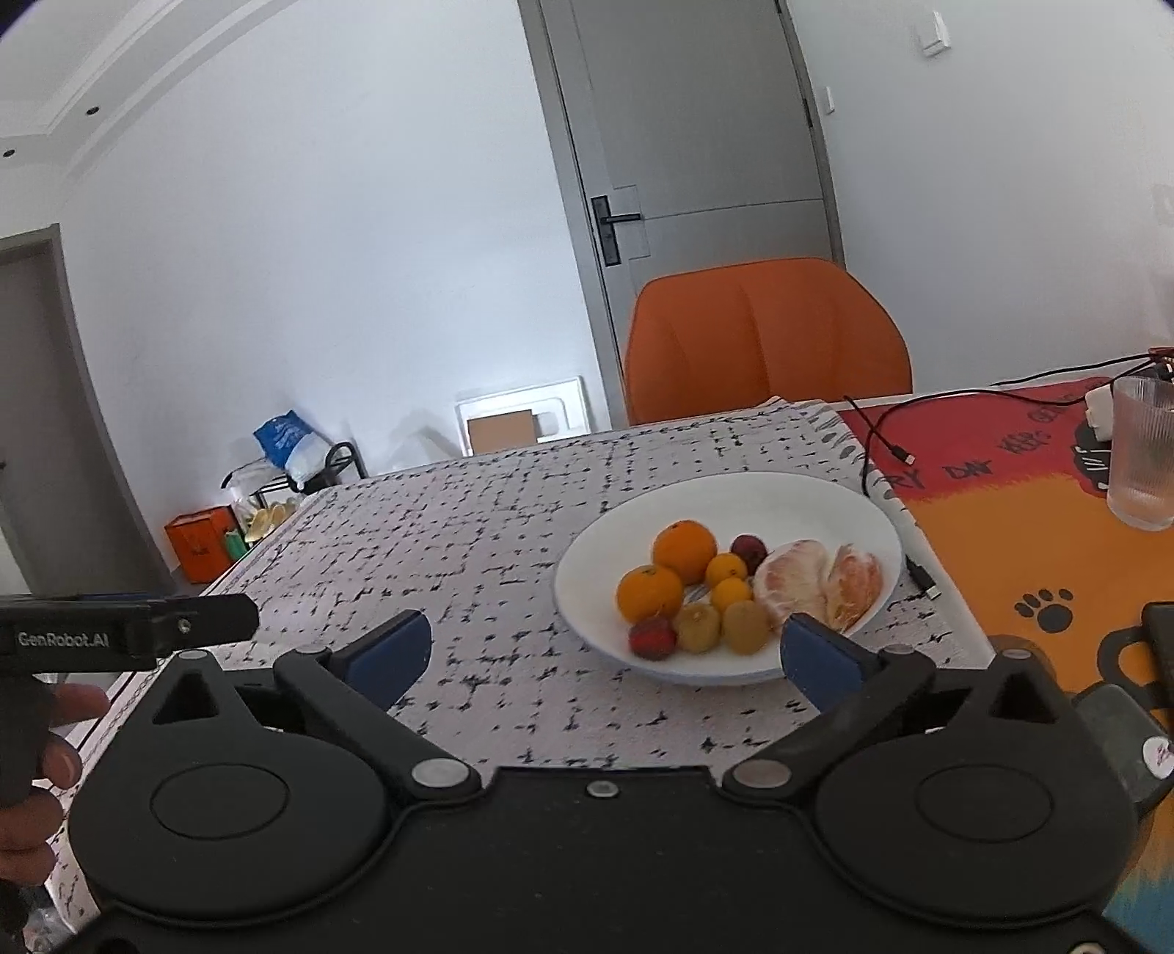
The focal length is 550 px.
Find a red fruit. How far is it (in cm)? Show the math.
Pixel: (651, 637)
Opposite edges: (629, 646), (675, 633)
Apparent size = sqrt((675 - 629)^2 + (646 - 633)^2) = 48 px
True size: about 2.5 cm
Distance from the camera = focal length * true size / apparent size = 550 * 2.5 / 48 = 28.6 cm
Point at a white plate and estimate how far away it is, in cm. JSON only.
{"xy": [822, 500], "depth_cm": 35.2}
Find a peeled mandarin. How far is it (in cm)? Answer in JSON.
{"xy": [855, 577], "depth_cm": 26.2}
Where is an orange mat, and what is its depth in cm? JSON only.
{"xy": [1043, 558], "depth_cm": 28.2}
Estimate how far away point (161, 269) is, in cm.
169.4
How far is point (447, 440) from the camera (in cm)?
198.1
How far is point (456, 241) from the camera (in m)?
1.691
